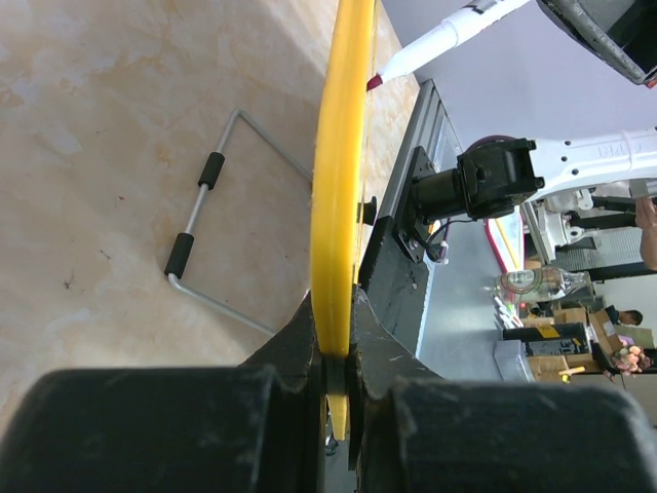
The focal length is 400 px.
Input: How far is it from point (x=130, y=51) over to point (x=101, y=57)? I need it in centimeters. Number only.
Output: 2.1
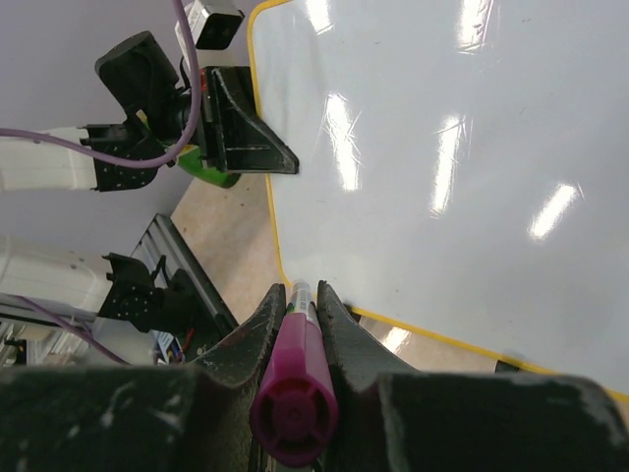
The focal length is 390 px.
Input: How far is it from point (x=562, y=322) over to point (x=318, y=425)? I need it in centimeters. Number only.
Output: 24.8
